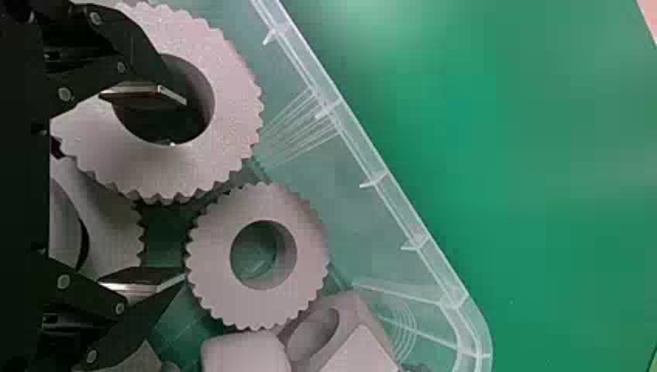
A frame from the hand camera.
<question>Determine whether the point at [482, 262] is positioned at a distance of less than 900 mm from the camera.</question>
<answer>yes</answer>
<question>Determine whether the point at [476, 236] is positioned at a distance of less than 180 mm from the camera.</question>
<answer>no</answer>
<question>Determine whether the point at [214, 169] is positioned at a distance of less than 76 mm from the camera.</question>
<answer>no</answer>
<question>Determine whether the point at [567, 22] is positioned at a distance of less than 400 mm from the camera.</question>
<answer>no</answer>
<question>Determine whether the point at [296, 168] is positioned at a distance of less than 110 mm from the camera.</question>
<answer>no</answer>
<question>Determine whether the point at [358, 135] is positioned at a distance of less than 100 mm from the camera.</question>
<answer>no</answer>
